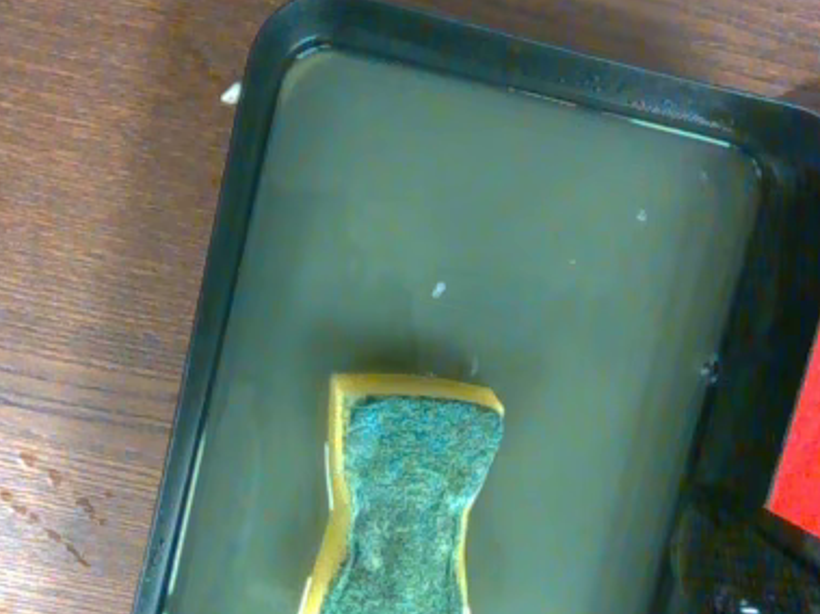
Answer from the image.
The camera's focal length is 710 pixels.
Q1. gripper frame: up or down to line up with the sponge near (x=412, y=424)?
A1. down

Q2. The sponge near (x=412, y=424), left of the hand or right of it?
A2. right

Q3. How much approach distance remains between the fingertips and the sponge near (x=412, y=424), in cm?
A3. 11.0

